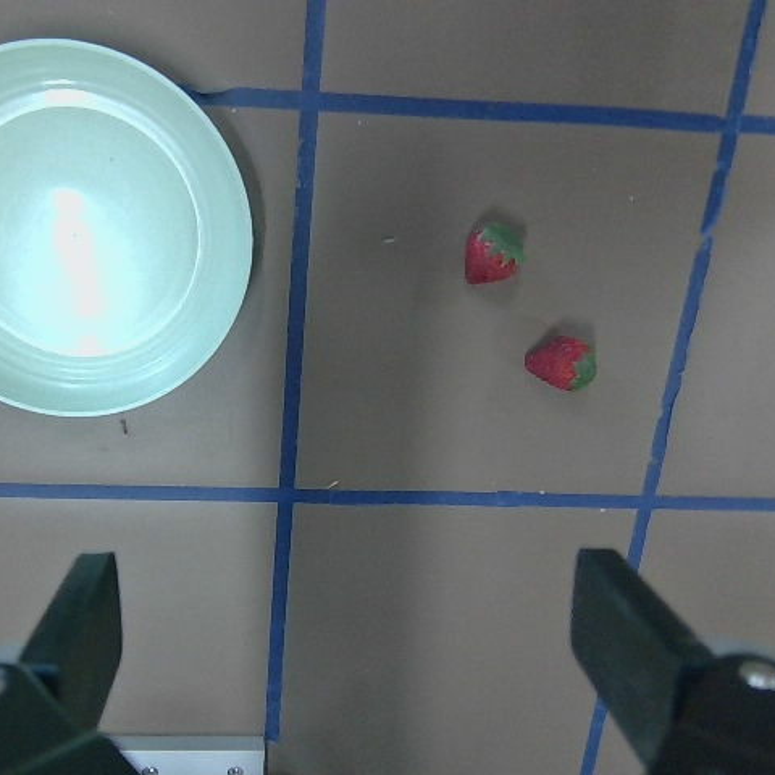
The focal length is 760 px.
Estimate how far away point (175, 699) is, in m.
0.523
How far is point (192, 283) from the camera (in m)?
0.423
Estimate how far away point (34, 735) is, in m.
0.086
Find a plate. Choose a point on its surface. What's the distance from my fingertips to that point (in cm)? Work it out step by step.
Where the fingertips would meet: at (344, 568), depth ≈ 15.9 cm
Plate: at (63, 225), depth ≈ 41.3 cm
Forward = object depth − fingertip depth = 41.3 − 15.9 = 25.4 cm
Right of the fingertips ≈ -13.5 cm
Down from the fingertips ≈ -12.6 cm
Distance = √(forward² + right² + down²) = √(25.4² + (-13.5)² + (-12.6)²) = 31.4 cm
